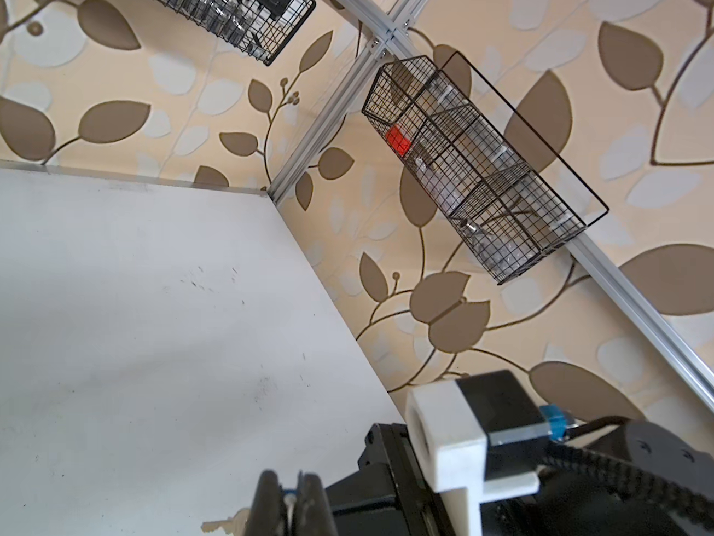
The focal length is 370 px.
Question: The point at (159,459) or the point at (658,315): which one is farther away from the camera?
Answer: point at (658,315)

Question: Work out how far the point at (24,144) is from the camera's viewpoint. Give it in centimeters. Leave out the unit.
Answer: 47.2

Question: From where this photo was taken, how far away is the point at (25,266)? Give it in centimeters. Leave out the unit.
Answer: 39.1

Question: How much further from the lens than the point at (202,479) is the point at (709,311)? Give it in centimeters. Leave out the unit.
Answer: 18.6

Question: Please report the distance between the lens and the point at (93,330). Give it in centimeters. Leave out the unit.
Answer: 40.5

